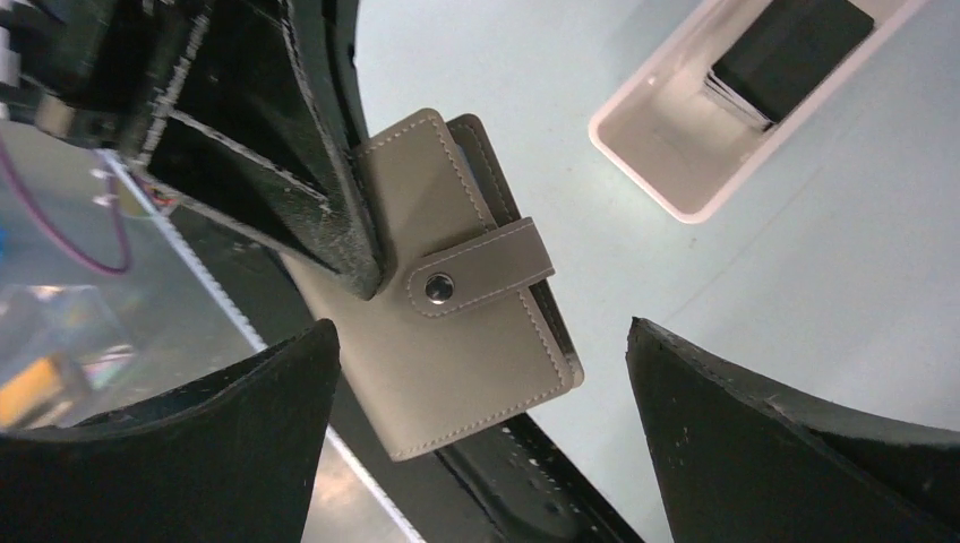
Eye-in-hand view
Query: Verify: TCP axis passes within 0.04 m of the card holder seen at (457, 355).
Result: yes
